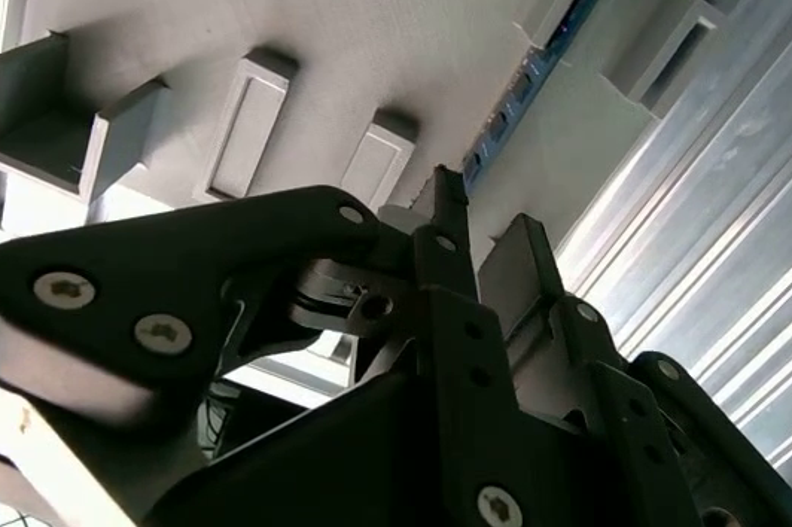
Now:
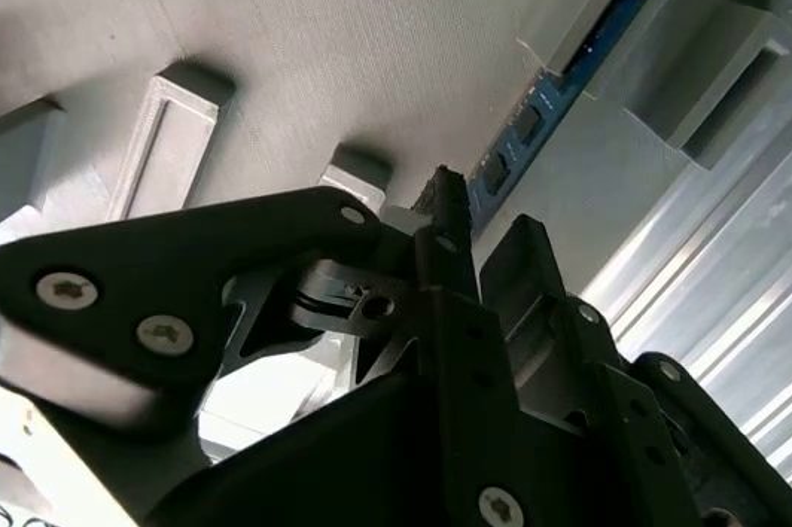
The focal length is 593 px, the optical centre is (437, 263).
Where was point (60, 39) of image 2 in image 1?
[169, 33]
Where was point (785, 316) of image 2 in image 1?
[744, 246]
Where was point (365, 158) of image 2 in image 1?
[398, 118]
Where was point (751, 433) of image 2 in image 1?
[723, 351]
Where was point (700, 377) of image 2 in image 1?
[676, 301]
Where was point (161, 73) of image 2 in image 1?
[246, 56]
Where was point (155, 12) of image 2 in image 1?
[240, 10]
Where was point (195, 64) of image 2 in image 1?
[270, 49]
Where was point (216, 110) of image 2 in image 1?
[287, 84]
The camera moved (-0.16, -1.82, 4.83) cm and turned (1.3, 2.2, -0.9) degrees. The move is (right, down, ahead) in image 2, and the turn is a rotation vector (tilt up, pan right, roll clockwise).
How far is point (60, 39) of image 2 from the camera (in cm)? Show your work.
Match in image 1: (169, 33)
Lens distortion: small
Without the rotation = (169, 33) rotated by (-1.3, -2.2, 0.9) degrees = (147, 40)
Shift in x = 147 - 60 = 87 px
Pixels from centre = 147 - 437 = -290 px
Depth = (focal length × move right - pixels from centre × move ahead) / shift = (593 × (-0.16) - (-290) × 4.83) / 87 = (-94.88 - (-1400.7)) / 87 = 1305.82 / 87 = 15.0 cm
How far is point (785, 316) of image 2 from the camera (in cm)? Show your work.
Match in image 1: (744, 246)
Lens distortion: small
Without the rotation = (744, 246) rotated by (-1.3, -2.2, 0.9) degrees = (716, 264)
Shift in x = 716 - 785 = -69 px
Pixels from centre = 716 - 437 = 279 px
Depth = (focal length × move right - pixels from centre × move ahead) / shift = (593 × (-0.16) - 279 × 4.83) / (-69) = (-94.88 - 1347.57) / (-69) = -1442.45 / (-69) = 20.9 cm
